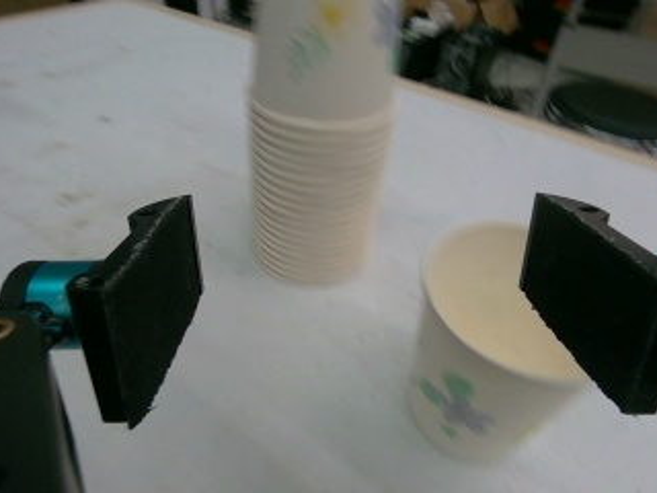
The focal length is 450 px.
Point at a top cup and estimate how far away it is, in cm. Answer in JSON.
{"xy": [325, 38], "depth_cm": 16.9}
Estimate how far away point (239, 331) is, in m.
0.228
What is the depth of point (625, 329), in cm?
7.3
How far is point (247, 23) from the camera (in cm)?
279.2
